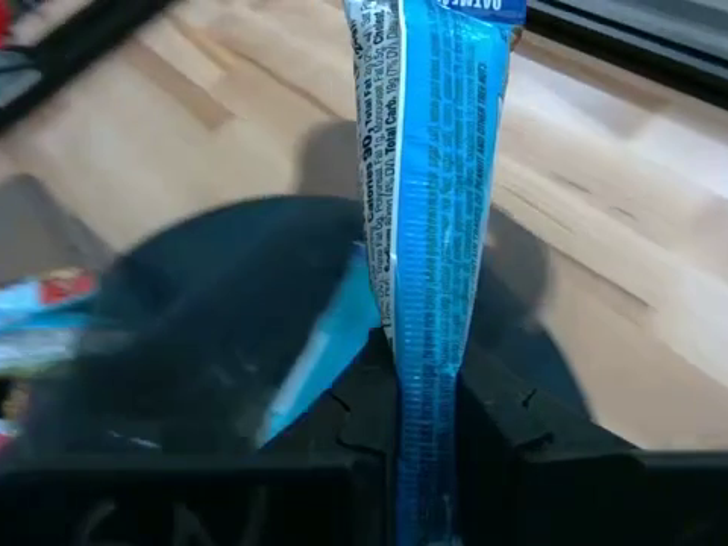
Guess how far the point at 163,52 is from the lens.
18.4 inches
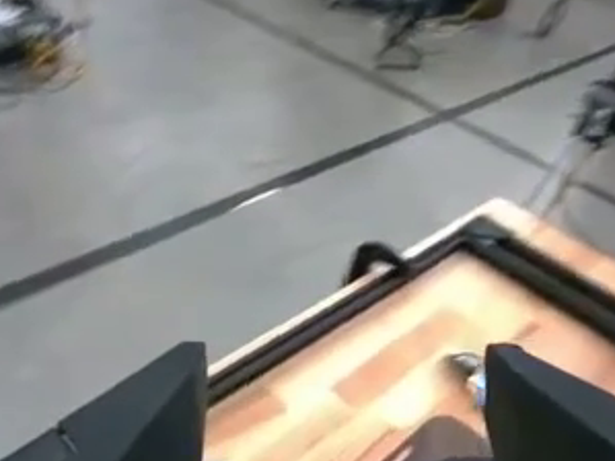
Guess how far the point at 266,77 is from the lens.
126.7 inches
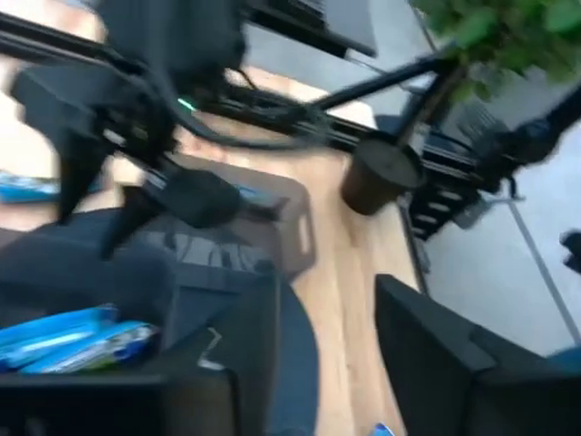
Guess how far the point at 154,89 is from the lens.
9.9 inches
